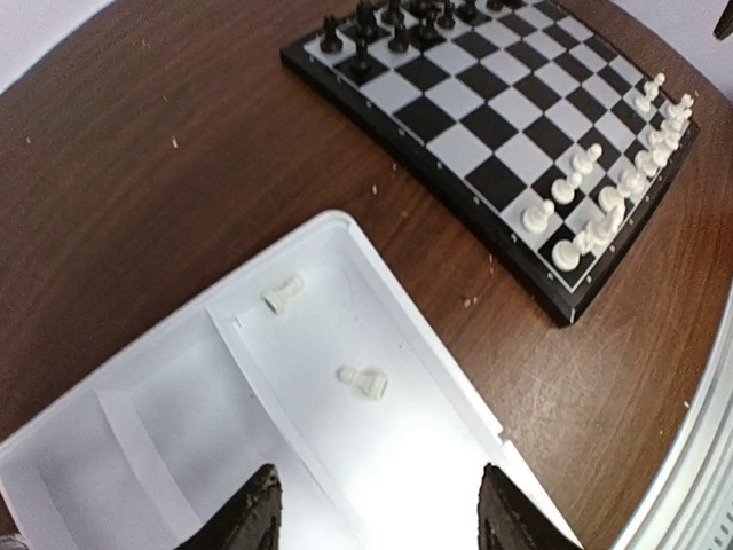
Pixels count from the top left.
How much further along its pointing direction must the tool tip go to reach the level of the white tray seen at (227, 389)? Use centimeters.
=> about 9.3 cm
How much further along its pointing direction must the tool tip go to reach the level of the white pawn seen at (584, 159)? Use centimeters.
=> about 17.9 cm
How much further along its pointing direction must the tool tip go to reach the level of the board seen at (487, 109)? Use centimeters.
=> about 21.0 cm
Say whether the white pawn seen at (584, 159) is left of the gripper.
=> no
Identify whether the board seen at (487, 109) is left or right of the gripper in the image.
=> right
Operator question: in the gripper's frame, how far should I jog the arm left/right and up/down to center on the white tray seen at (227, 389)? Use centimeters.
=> 8.4 cm left, then 4.6 cm down
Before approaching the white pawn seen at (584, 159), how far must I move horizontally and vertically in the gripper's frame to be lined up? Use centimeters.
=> 13.7 cm right, then 7.1 cm up
